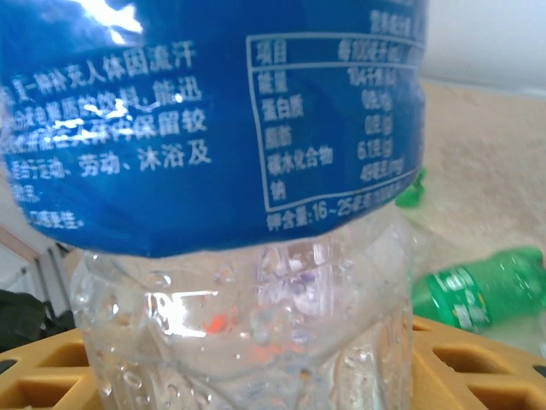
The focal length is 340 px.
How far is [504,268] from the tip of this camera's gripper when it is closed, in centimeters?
29.8

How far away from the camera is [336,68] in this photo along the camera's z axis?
54mm

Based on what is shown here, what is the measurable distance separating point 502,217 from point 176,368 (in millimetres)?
447

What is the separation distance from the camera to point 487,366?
6.8 cm

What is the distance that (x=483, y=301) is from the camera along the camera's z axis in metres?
0.295

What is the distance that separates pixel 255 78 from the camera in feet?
0.162

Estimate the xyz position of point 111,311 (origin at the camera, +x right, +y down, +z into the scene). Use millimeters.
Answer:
(-29, 20, 61)

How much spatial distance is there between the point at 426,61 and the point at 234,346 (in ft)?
2.660

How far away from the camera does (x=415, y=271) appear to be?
0.387 metres

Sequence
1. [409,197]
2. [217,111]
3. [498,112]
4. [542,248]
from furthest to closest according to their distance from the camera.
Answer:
[498,112] > [409,197] > [542,248] > [217,111]

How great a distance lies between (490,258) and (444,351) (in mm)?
300

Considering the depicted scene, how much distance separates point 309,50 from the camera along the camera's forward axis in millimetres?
51

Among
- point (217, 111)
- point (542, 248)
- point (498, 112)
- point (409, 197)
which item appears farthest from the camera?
point (498, 112)

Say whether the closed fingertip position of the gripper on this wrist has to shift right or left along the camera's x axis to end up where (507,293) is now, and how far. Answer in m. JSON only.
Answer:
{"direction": "right", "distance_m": 0.209}

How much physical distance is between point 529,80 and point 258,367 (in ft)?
2.429

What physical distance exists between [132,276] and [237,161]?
1.19 inches

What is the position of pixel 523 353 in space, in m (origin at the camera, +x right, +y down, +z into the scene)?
(0.051, 0.030, 0.067)

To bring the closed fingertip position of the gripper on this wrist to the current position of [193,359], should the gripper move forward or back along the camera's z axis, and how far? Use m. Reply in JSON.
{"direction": "back", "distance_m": 0.039}

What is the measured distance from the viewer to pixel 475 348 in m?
0.070

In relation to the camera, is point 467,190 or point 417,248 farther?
point 467,190

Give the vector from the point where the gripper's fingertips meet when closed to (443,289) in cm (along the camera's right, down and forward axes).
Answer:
(15.6, 4.4, 21.0)

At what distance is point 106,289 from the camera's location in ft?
0.203

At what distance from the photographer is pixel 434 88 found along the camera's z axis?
60.5cm

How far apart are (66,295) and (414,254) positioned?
56.8 cm

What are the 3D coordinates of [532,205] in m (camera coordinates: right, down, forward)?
(0.308, 0.003, 0.392)

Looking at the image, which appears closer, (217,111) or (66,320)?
(217,111)

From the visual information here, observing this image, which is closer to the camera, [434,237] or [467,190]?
[434,237]
